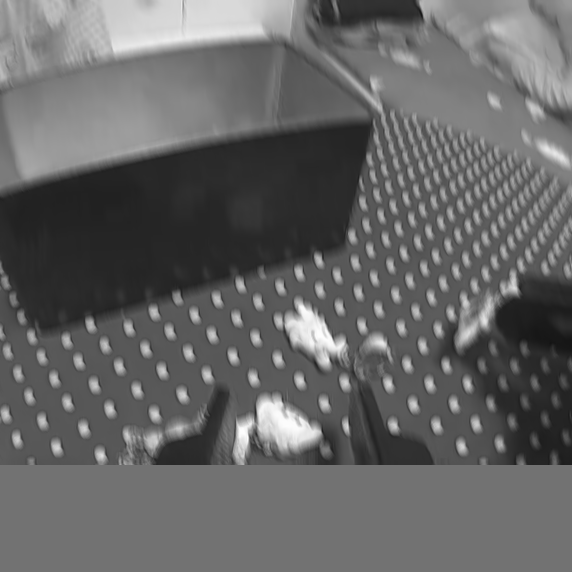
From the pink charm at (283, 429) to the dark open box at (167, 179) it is 8.7 cm.
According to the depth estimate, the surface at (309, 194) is 17.2 cm from the camera.
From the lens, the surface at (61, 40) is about 88.7 cm away.
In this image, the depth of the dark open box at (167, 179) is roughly 13.8 cm.
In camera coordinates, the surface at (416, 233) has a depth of 21.9 cm.
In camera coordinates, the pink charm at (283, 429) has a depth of 13.2 cm.
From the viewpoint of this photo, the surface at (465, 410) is 14.7 cm away.
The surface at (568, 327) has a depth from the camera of 11.9 cm.
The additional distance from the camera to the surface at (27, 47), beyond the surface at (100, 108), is 50.3 cm.
